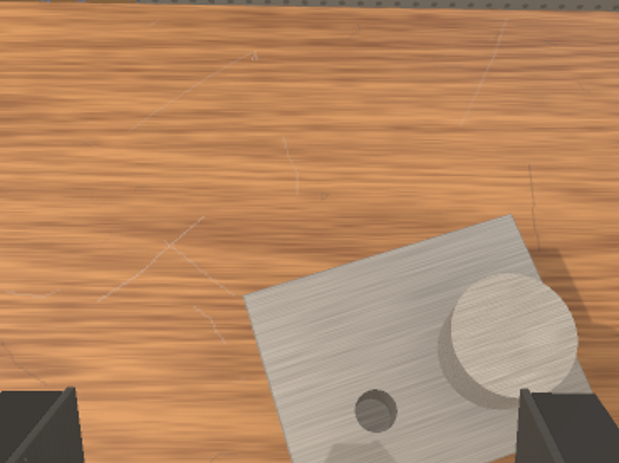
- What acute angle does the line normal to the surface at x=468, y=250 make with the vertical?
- ~0 deg.
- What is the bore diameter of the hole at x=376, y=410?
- ~12 millimeters.
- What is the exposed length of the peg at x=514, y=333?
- ~21 millimeters.
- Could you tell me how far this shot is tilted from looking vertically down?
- ~22 deg.
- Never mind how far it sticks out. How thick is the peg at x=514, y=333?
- ~34 millimeters.
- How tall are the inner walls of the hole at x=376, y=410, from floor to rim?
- ~17 millimeters.
